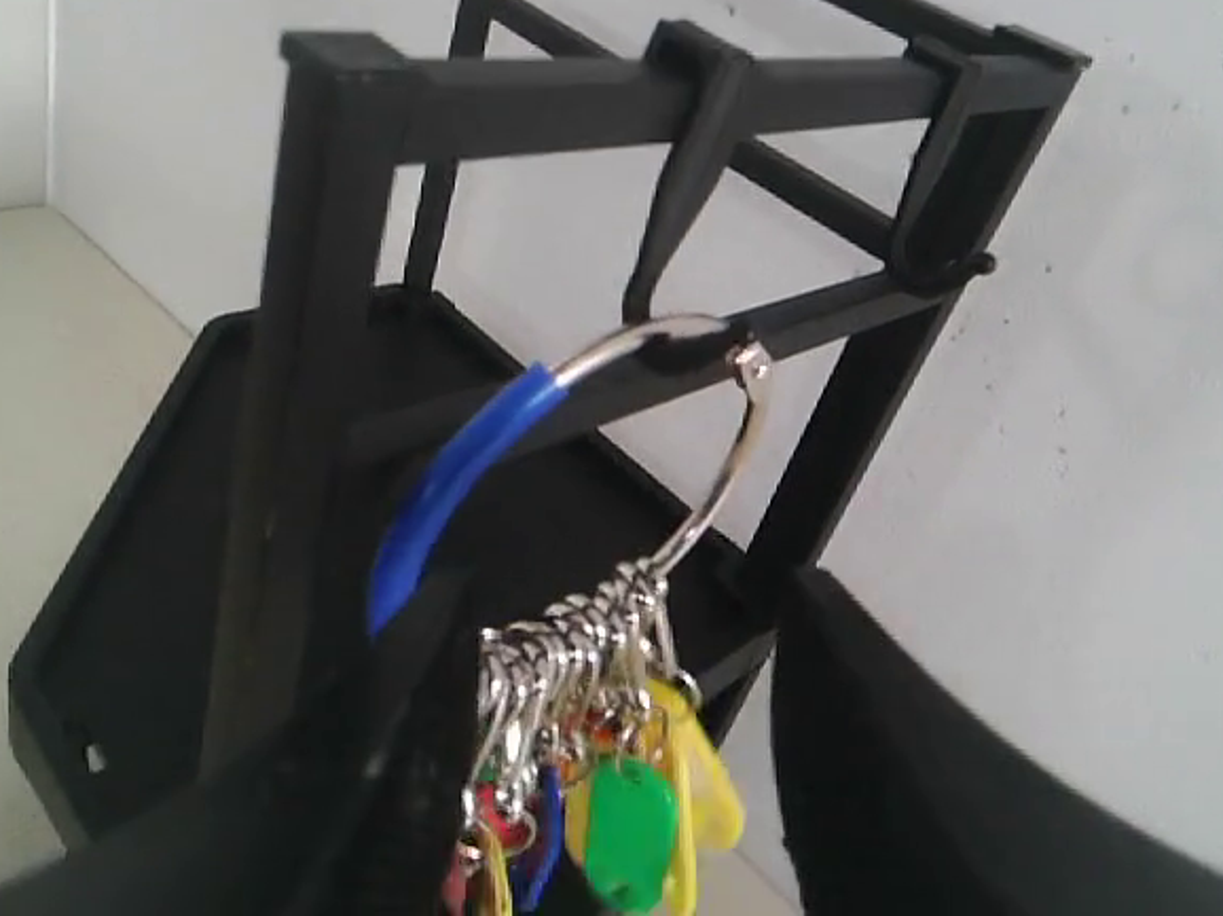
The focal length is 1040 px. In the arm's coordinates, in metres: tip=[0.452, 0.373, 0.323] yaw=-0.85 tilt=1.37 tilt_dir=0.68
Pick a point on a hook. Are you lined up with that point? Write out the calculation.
Hook: pixel (678, 197)
Spot straight below the gripper: below the image
Error right in the image: about 0.000 m
Error up in the image: about 0.071 m
Image right, in the arm's axes = (cos(yaw), sin(yaw)) = (cos(-0.85), sin(-0.85)) = (0.660, -0.751)
Image up, in the arm's axes = (-sin(yaw), cos(yaw)) = (0.751, 0.660)
Move = error right * image right + error up * image up = 0.000 * (0.660, -0.751) + 0.071 * (0.751, 0.660) = (0.053, 0.047) m
Goal = tip + move = (0.452, 0.373) + (0.053, 0.047) = (0.505, 0.420) m
Length of the move = sqrt(0.053^2 + 0.047^2) = 0.071 m
Lined up (within 0.02 m)? 0.071 >= 0.02, so no
